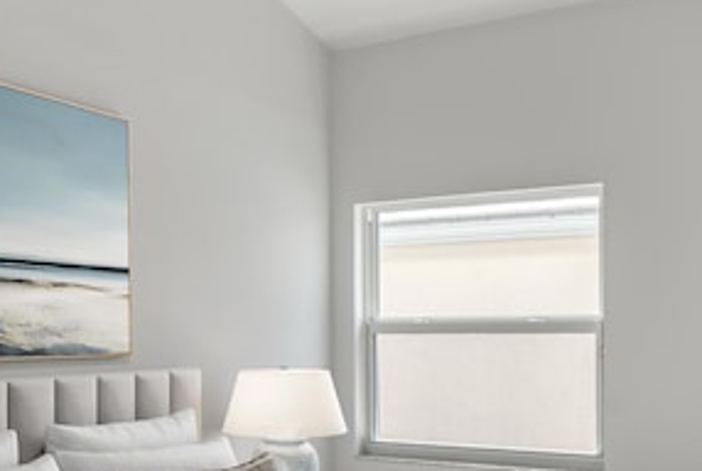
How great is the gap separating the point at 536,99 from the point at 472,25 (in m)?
0.48

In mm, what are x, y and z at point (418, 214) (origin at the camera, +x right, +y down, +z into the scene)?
(336, -96, 4408)

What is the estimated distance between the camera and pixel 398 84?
4.41 meters

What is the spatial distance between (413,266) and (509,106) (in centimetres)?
90

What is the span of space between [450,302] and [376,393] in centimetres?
61

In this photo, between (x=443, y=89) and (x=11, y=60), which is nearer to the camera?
(x=11, y=60)

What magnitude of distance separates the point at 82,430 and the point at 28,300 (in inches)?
17.9

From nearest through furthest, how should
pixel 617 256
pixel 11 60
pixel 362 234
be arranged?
pixel 11 60 → pixel 617 256 → pixel 362 234

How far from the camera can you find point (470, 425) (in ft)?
13.7

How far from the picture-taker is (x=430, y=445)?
426 cm

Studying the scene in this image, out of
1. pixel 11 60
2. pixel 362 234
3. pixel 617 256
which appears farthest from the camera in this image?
pixel 362 234

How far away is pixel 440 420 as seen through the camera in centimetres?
425

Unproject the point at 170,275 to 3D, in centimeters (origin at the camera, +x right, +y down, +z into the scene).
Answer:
(-69, 17, 357)

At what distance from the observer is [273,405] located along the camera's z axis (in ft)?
11.1

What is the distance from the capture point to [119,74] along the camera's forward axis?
342 centimetres

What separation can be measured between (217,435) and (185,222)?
2.87 ft

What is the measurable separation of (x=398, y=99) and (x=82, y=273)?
6.04 ft

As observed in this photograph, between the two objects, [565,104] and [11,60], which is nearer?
[11,60]

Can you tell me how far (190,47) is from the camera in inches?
148

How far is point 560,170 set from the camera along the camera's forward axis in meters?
3.92

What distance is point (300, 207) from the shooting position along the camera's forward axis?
433cm

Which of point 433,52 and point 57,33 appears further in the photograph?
point 433,52

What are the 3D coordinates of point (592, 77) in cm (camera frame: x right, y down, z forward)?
(105, -68, 389)
